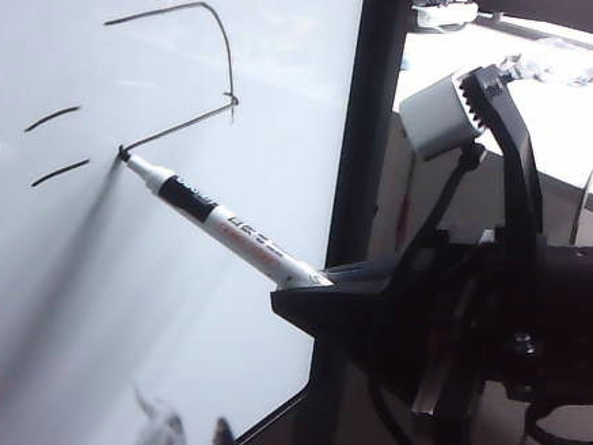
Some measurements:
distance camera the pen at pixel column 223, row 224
Roughly 29.7 cm
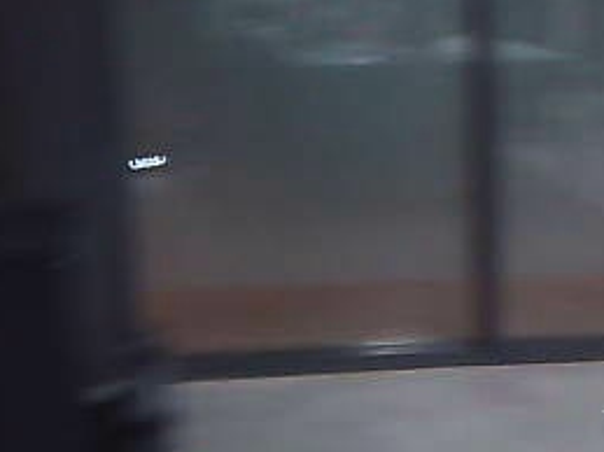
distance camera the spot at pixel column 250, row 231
Roughly 263.9 cm
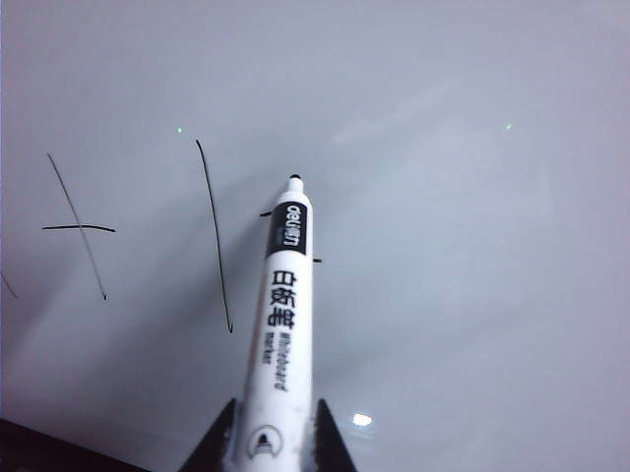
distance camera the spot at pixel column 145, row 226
Roughly 25.5 cm
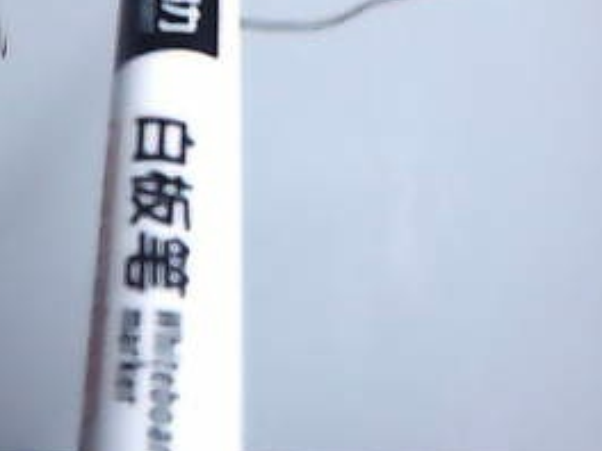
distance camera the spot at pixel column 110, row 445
Roughly 9.1 cm
